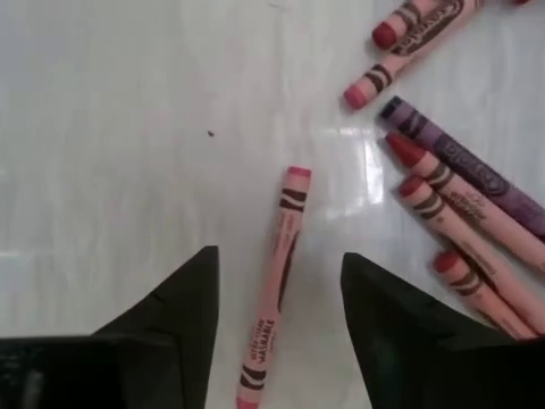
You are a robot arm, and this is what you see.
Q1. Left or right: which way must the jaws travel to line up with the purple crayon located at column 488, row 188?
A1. Right.

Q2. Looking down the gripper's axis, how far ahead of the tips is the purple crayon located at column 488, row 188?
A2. Around 1.9cm.

